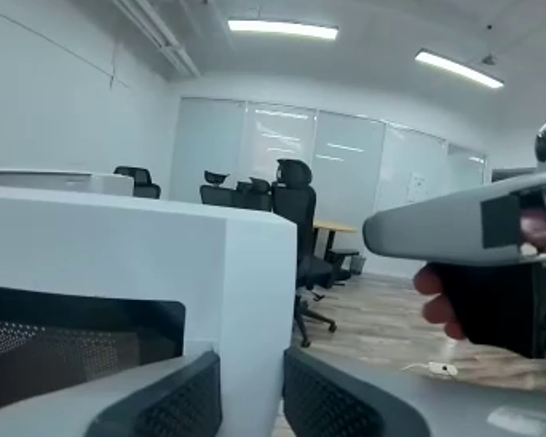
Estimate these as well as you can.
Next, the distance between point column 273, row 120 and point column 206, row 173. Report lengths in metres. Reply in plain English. Point column 273, row 120 and point column 206, row 173 are 1.34 m apart.
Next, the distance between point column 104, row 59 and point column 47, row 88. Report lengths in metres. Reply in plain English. Point column 104, row 59 and point column 47, row 88 are 0.88 m apart.
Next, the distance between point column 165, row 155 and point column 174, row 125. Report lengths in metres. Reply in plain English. Point column 165, row 155 and point column 174, row 125 are 0.52 m apart.
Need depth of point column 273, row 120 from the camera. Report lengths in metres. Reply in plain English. Measured from the camera, point column 273, row 120 is 3.53 m away.
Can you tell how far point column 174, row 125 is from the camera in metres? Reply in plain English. The estimated depth of point column 174, row 125 from the camera is 3.54 m.
